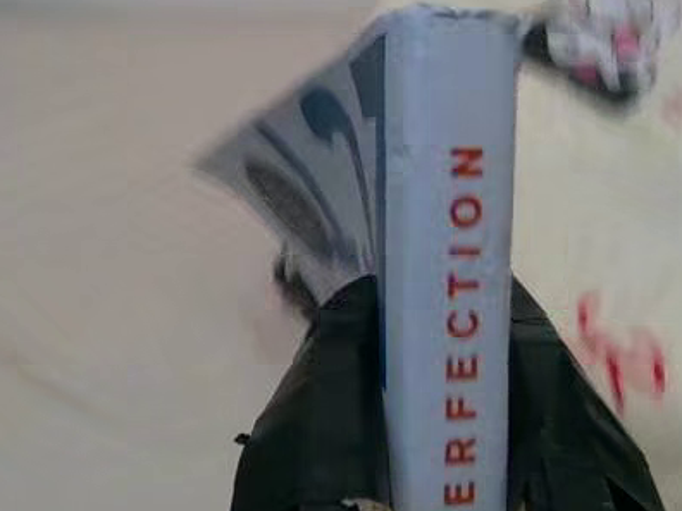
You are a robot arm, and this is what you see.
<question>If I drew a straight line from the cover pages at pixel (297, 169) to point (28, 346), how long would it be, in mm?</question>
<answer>322 mm.</answer>
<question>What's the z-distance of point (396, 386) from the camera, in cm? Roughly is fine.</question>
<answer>7 cm.</answer>
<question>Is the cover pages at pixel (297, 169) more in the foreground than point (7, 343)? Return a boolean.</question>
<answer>True</answer>
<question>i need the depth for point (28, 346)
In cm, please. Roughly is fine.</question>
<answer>40 cm.</answer>
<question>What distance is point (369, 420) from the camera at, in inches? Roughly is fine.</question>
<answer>3 in.</answer>
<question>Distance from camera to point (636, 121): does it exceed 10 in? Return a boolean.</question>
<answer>True</answer>
